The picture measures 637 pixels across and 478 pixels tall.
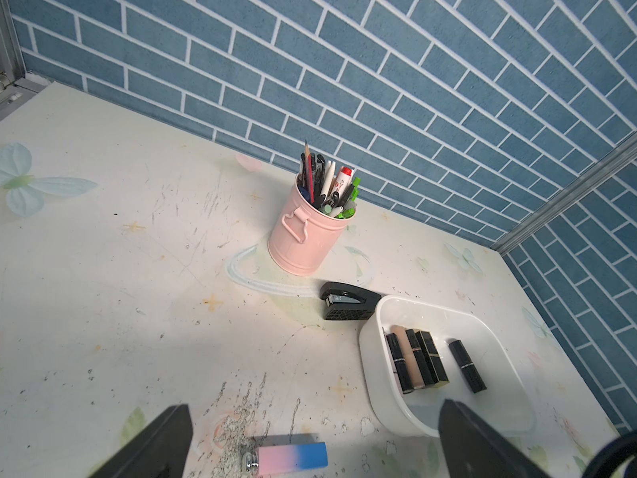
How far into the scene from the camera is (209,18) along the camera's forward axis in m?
0.435

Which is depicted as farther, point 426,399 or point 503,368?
point 503,368

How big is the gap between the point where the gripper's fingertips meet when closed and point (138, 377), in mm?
229

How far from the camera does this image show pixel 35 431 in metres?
0.187

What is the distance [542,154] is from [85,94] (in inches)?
37.29

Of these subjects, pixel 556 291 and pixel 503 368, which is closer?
pixel 503 368

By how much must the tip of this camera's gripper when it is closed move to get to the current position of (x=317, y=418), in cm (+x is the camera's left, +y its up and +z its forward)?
(0.0, -13.0, 19.3)

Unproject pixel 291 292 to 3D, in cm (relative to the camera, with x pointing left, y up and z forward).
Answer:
(3.9, -7.3, 37.8)

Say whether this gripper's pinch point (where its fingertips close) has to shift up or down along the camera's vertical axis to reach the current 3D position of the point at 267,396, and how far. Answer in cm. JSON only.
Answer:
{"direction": "down", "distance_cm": 10.3}

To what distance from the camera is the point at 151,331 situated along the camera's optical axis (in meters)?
0.267

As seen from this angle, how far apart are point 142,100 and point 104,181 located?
0.220m

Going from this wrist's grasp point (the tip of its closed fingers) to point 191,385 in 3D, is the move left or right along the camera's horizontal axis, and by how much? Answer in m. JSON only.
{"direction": "left", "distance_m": 0.124}

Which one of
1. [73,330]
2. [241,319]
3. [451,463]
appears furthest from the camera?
[241,319]

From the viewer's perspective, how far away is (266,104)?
1.731 ft

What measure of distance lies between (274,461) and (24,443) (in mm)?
189

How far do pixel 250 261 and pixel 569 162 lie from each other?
2.656 ft

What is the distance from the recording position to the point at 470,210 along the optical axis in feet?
2.521

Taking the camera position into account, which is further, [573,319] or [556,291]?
[556,291]

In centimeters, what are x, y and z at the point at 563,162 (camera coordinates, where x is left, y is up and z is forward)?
(-60.7, 17.5, 68.6)

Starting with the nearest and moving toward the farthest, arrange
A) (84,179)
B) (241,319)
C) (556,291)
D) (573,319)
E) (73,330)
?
(73,330) → (241,319) → (84,179) → (573,319) → (556,291)

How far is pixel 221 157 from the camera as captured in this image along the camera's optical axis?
19.94 inches

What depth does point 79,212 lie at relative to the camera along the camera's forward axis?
31.3 centimetres

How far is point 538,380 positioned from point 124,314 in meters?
0.711

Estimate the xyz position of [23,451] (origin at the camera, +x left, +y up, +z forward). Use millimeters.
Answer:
(213, -143, 179)

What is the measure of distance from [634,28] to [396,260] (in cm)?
54.5

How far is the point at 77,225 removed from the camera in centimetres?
30.2

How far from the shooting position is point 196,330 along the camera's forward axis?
0.944ft
